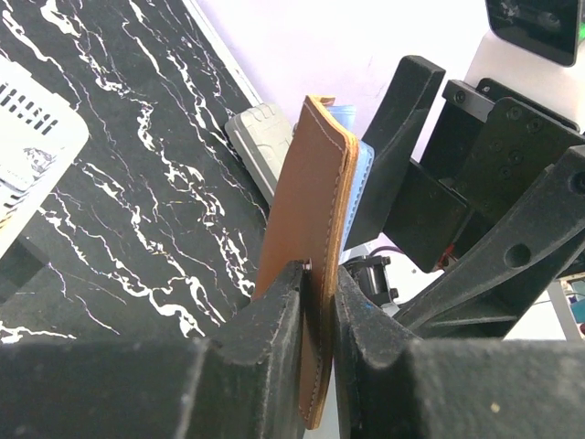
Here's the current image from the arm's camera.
Prompt: Using depth, how far is pixel (437,45) from pixel (281,91)? A rough figure will do.
Response: Roughly 287 millimetres.

Prompt: Estimate, in the real 3D scene, the distance from pixel (111,144) to pixel (480,120). A rough figure will do.
Response: Roughly 392 millimetres in a straight line.

Prompt: how far away is pixel (16,201) from the camera in this shot
A rough figure will do.
Response: Close to 346 millimetres.

Prompt: depth check: pixel (111,144) vs pixel (525,219), which is farther
Response: Pixel (111,144), I'd say.

Prompt: What's the distance to pixel (281,91) from the camera position? A rough figure will do.
Response: About 753 millimetres.

Prompt: Work out how far pixel (437,45) is from the camera's viewpoint. A rough figure will do.
Response: 621 millimetres, roughly.

Prompt: Could you estimate how far pixel (480,120) is from the camera? A rough figure will do.
Response: About 182 millimetres from the camera.

Prompt: how far apart pixel (79,19) and pixel (16,201)
A rough figure will do.
Response: 247 millimetres or so.

